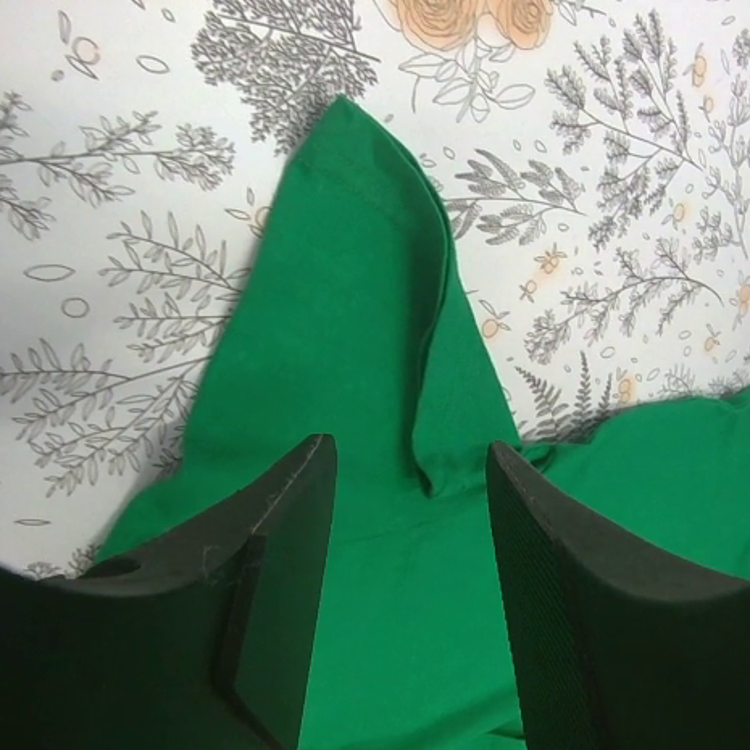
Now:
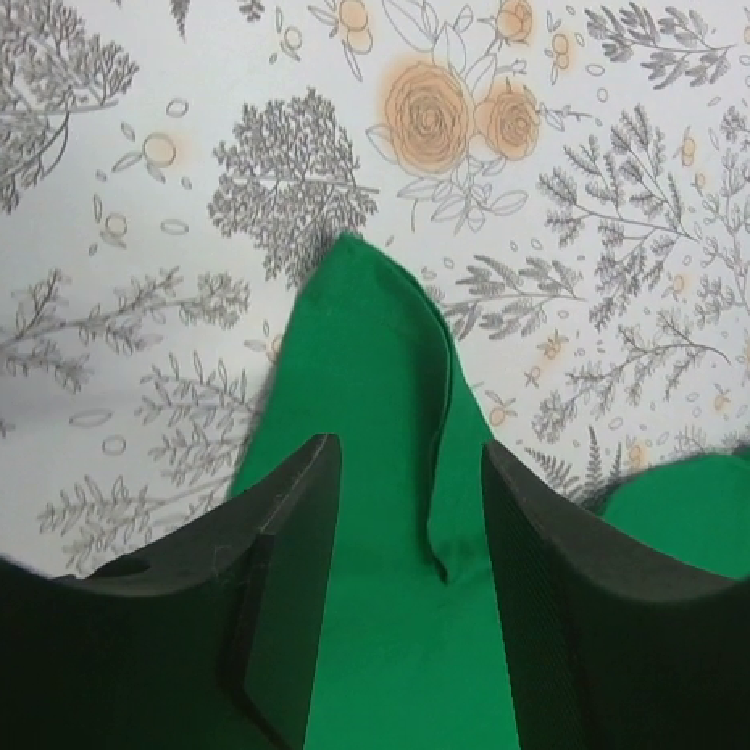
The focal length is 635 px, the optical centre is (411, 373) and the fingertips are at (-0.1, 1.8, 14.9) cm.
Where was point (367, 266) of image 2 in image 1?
[365, 141]
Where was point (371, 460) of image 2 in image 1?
[357, 359]
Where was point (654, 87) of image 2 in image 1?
out of view
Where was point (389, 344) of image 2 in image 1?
[383, 233]
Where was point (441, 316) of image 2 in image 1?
[443, 210]
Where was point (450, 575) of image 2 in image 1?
[435, 487]
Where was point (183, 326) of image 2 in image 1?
[158, 180]
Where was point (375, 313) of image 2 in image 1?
[369, 196]
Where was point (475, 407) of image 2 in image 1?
[470, 317]
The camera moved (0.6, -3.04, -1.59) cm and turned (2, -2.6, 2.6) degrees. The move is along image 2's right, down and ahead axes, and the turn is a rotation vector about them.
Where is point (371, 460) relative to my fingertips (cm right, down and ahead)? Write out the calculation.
Match in image 1: (357, 359)
Lens distortion: small
Without the rotation = (357, 359) rotated by (-2, 2.6, -2.6) degrees = (386, 383)
Disparity in y = 383 − 460 = -77 px
Pixels from centre = 383 − 373 = 10 px
Depth = (focal length × move down − pixels from centre × move ahead) / disparity = (635 × (-3.04) − 10 × (-1.59)) / (-77) = (-1930.4 − (-15.9)) / (-77) = -1914.5 / (-77) = 24.9 cm
Right of the camera = (x − centre x) × depth / focal length = (371 − 411) × 24.9 / 635 = -1.6 cm
Down from the camera = (y − centre y) × depth / focal length = (460 − 373) × 24.9 / 635 = 3.4 cm
From the fingertips = (right, down, depth) − fingertips = (-1.6, 3.4, 24.9) − (-0.1, 1.8, 14.9) = (-1.5, 1.6, 10.0) cm
Between the fingers? no
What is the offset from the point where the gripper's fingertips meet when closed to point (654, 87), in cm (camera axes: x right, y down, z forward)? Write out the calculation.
Match in image 1: out of view, so can't triangulate
Depth ≈ 29.6 cm
Right of the camera ≈ 11.5 cm
Down from the camera ≈ -13.5 cm
From the fingertips = (right, down, depth) − fingertips = (11.5, -13.5, 29.6) − (-0.1, 1.8, 14.9) = (11.6, -15.3, 14.7) cm
Between the fingers? no
